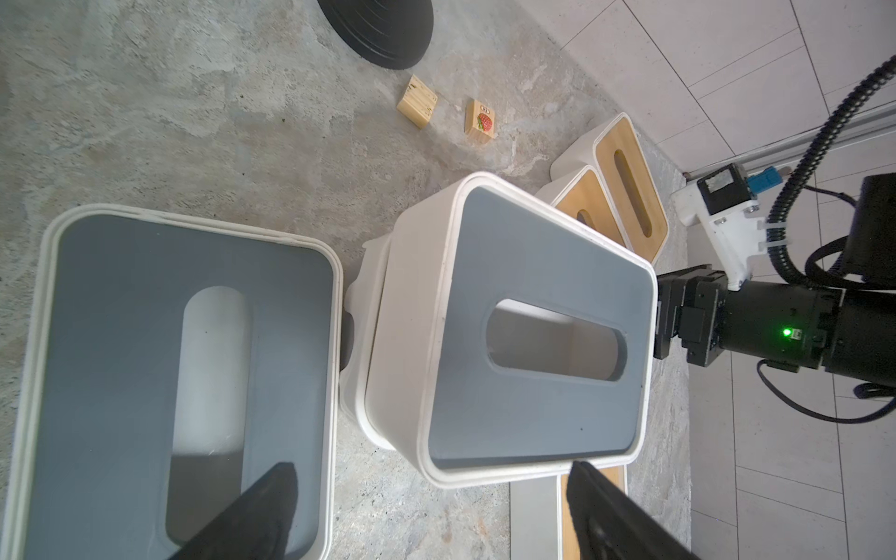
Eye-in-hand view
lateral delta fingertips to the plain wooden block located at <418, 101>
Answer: 1.5 centimeters to the left
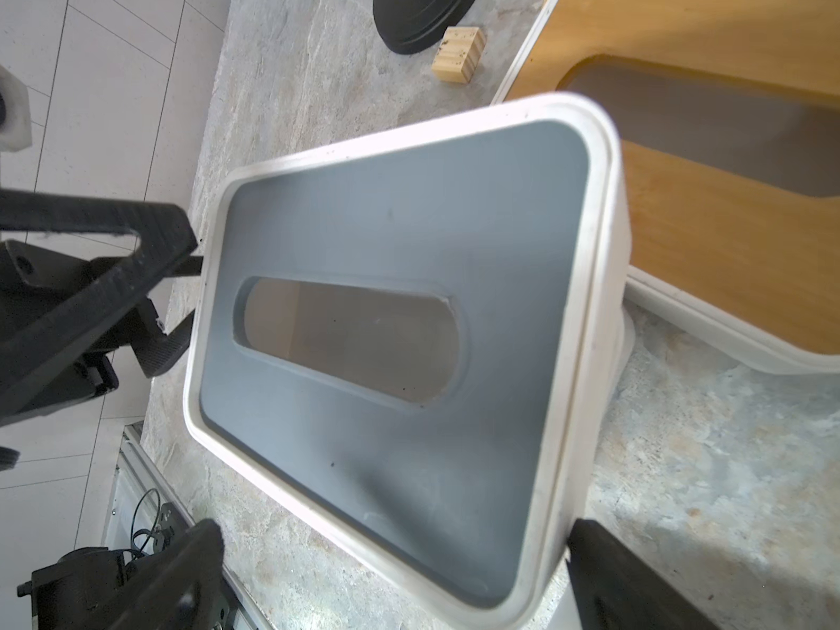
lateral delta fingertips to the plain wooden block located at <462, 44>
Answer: 4.8 centimeters to the right
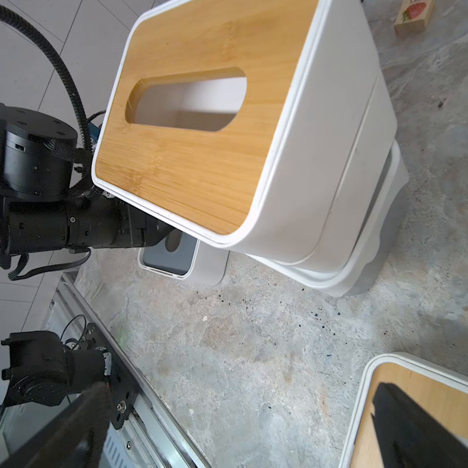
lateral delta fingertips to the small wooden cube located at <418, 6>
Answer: 18.4 centimeters to the right
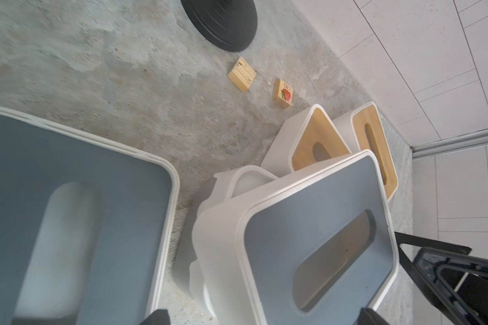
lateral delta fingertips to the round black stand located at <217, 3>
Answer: 6.0 centimeters to the left
